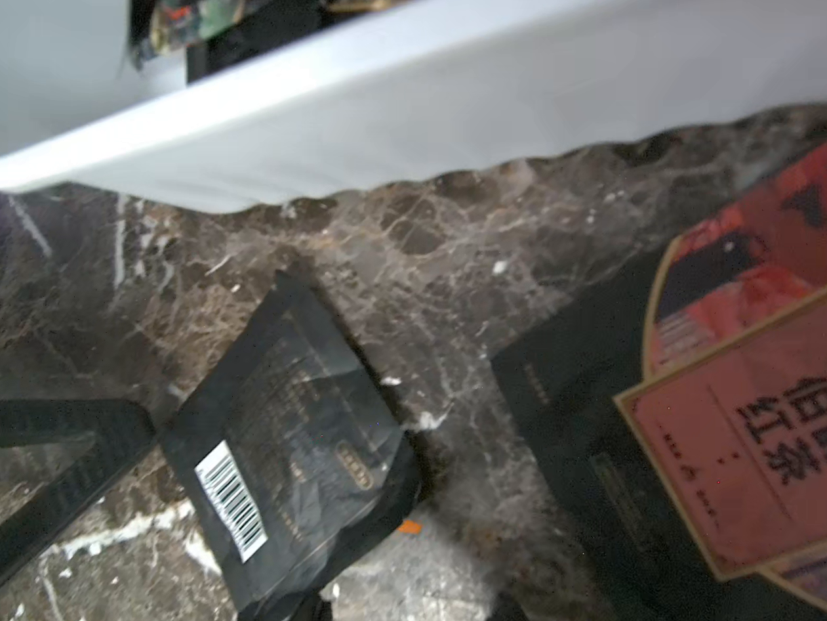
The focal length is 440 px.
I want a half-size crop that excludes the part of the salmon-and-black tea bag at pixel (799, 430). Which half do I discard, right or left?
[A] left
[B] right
B
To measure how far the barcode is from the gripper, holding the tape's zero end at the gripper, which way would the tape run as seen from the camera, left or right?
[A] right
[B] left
B
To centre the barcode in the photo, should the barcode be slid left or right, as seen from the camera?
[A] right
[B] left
A
